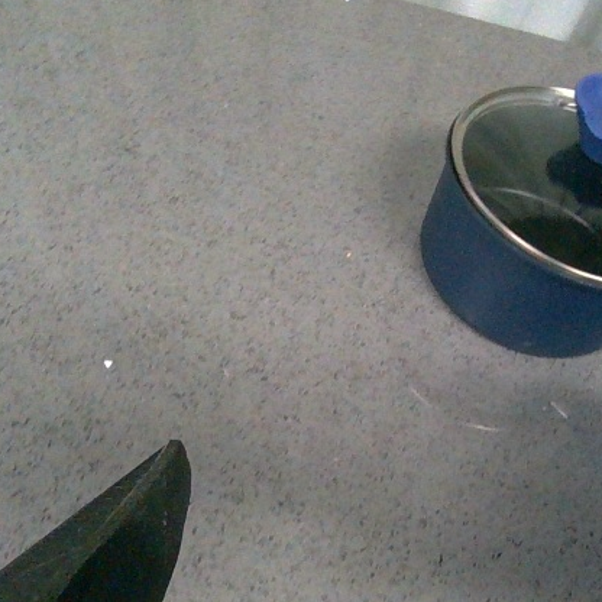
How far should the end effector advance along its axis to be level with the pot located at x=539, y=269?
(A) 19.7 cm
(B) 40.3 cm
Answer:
A
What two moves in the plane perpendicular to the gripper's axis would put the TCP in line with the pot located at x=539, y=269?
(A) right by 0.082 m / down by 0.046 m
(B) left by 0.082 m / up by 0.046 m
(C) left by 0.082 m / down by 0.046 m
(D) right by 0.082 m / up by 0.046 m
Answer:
A
